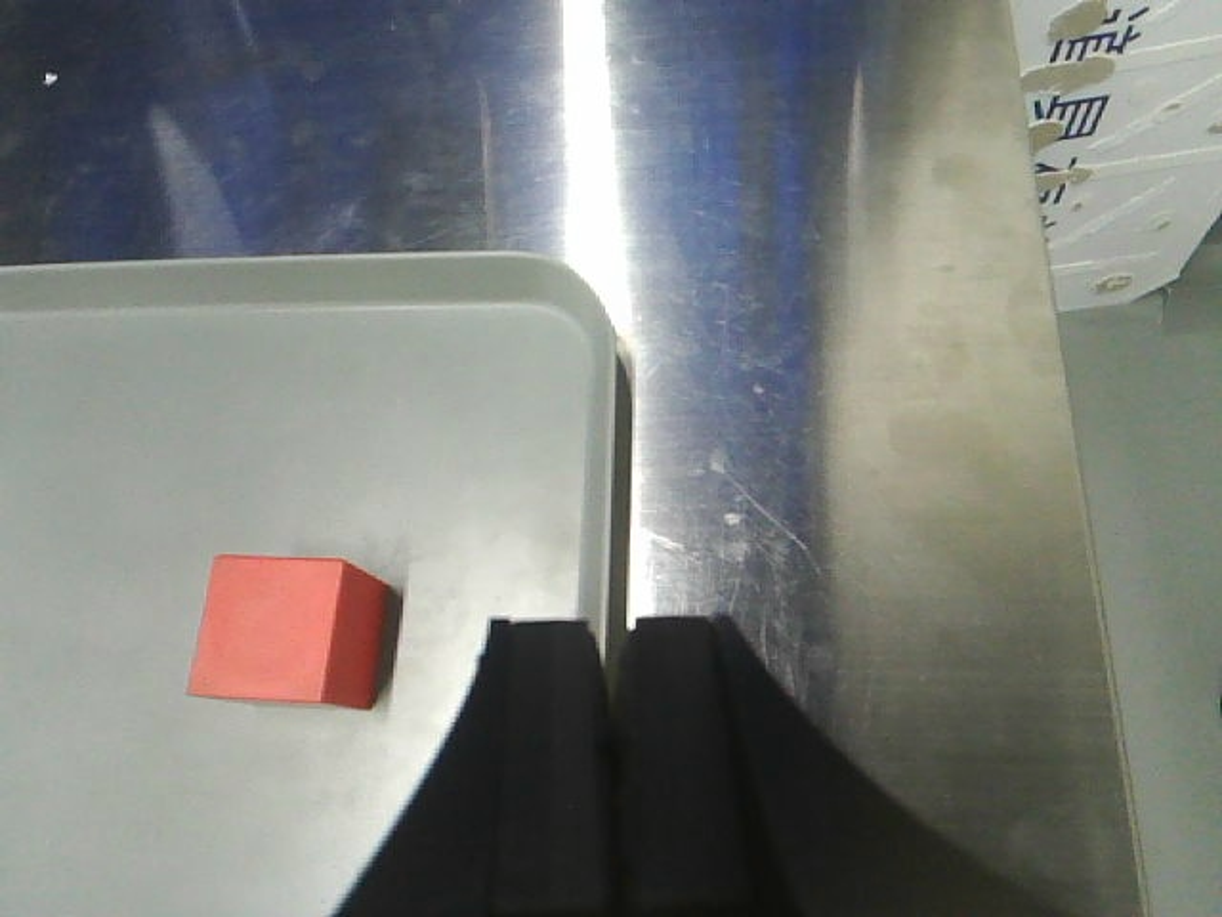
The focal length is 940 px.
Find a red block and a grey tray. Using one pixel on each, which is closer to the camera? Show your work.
Red block: at (291, 629), depth ≈ 23.6 cm
Grey tray: at (396, 415), depth ≈ 29.4 cm
Compare the depths: 23.6 < 29.4
Closer to the camera: red block
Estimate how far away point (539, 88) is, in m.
0.334
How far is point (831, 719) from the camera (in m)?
0.249
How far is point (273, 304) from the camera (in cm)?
31.0
